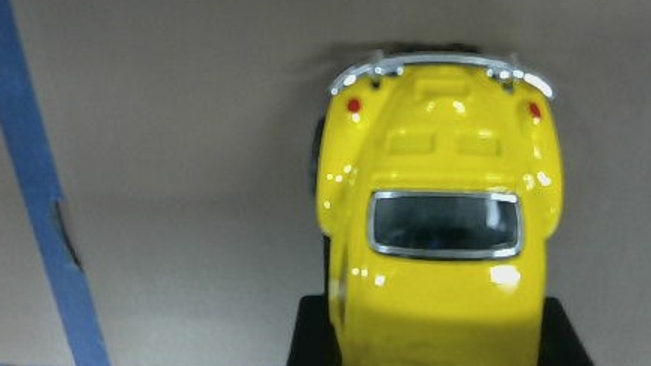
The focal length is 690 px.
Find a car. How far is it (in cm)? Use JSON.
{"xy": [437, 161], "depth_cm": 12.5}
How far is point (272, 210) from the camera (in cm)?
16.4
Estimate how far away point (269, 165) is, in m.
0.157
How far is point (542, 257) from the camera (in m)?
0.128
